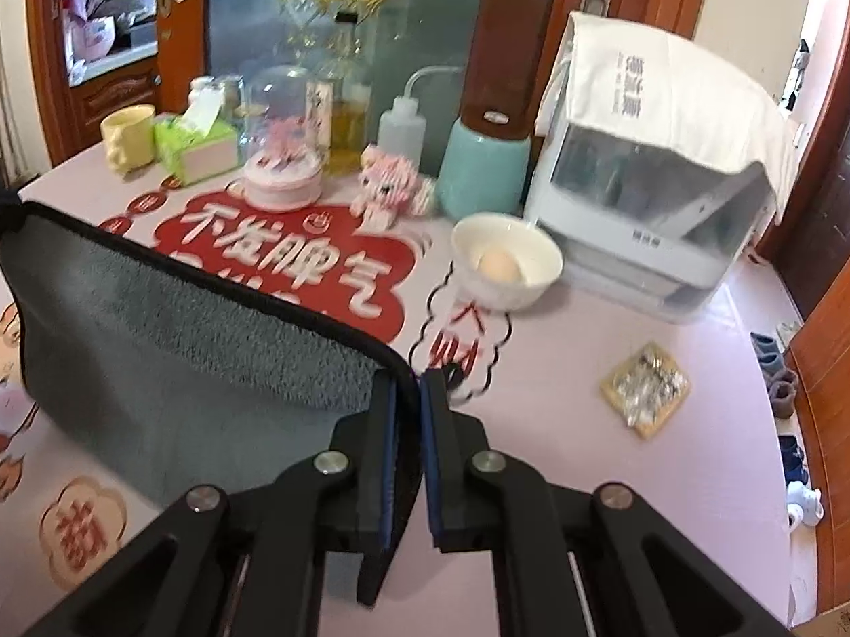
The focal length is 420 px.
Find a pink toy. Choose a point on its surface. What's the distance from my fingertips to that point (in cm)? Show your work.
Where the fingertips would meet: at (409, 385), depth: about 12.9 cm
Pink toy: at (391, 183), depth: about 48.0 cm
Forward = object depth - fingertip depth = 48.0 - 12.9 = 35.1 cm
Right of the fingertips: about -1.8 cm
Down from the fingertips: about -14.0 cm
Straight-line distance = sqrt(forward^2 + right^2 + down^2) = sqrt(35.1^2 + (-1.8)^2 + (-14.0)^2) = 37.8 cm
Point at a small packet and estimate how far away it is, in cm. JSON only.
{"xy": [647, 385], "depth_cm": 35.6}
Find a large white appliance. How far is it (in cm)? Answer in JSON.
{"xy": [666, 155], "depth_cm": 33.4}
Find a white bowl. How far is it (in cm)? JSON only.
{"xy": [534, 250], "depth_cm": 42.2}
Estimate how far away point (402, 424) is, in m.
0.12
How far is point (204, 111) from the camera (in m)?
0.53
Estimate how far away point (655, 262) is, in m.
0.39
